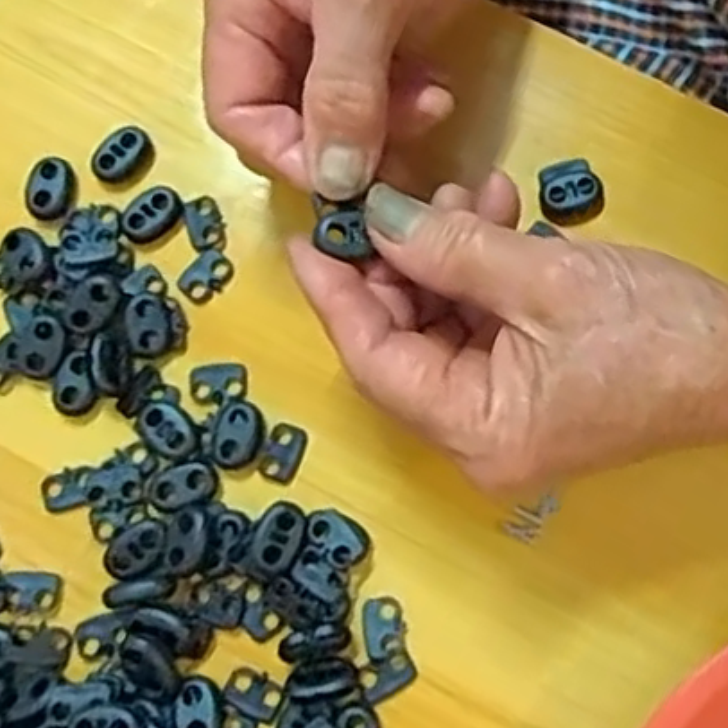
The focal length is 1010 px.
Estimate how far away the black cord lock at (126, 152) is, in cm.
34.8
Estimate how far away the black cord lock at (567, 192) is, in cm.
35.1
